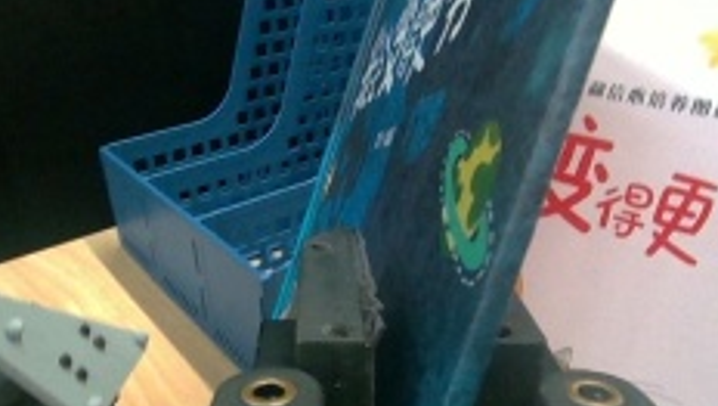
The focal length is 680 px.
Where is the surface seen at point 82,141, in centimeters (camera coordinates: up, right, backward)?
(11.4, -51.2, -123.2)

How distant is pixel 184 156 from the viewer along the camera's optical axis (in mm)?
577

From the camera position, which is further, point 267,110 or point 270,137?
point 267,110

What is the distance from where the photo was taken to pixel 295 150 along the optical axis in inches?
21.60

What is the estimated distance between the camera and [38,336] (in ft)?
0.758

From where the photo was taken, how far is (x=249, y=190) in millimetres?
532

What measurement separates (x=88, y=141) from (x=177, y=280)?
0.879 m

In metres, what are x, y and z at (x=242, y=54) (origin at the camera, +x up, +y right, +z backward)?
(0.126, -0.099, -0.578)

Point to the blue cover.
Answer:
(468, 110)

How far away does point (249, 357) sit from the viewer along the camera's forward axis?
0.396 metres

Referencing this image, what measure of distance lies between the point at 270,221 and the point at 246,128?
17.9cm

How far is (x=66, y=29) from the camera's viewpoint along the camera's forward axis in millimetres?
1156

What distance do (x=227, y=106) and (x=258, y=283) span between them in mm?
269

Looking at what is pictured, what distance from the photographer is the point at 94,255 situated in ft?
1.804

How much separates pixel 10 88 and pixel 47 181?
0.178 metres

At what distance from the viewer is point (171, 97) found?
4.328 ft
